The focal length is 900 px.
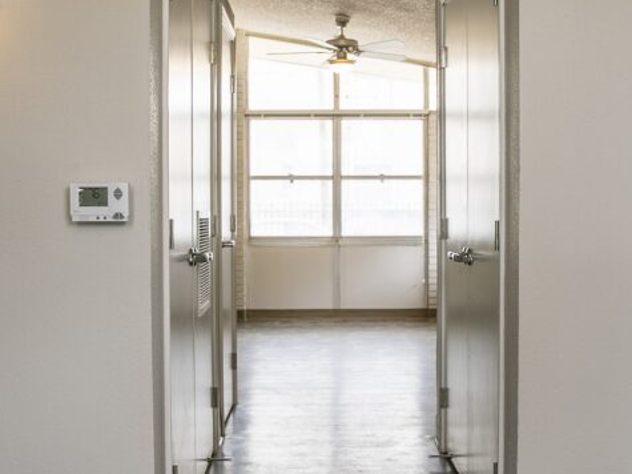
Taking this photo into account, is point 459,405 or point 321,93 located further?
point 321,93

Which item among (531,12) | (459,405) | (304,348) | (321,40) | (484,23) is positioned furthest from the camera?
(321,40)

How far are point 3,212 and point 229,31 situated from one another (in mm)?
2490

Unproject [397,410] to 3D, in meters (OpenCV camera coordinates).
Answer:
(0.46, 0.98, 5.02)

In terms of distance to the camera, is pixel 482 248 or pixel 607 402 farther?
pixel 482 248

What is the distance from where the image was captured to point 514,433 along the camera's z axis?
2.64m

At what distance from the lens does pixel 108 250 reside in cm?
263

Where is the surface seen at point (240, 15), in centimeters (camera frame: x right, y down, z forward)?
(-73, -215, 883)

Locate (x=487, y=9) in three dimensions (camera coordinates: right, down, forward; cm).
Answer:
(58, -76, 299)

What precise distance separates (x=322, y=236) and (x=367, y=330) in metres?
1.72

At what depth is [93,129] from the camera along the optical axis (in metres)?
2.63

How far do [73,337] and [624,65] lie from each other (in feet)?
5.86

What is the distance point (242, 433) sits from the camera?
4.59 meters

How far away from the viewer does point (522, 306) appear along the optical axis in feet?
8.50

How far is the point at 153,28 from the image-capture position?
266 centimetres

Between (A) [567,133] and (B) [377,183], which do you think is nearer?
(A) [567,133]

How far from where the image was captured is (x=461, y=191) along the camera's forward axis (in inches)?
143

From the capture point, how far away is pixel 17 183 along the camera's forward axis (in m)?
2.64

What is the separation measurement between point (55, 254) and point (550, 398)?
1.50 meters

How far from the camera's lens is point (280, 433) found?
457 centimetres

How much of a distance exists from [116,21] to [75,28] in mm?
119

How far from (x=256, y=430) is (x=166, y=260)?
7.06 feet

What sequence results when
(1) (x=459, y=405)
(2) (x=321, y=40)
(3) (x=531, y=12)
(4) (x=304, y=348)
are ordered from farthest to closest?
(2) (x=321, y=40), (4) (x=304, y=348), (1) (x=459, y=405), (3) (x=531, y=12)
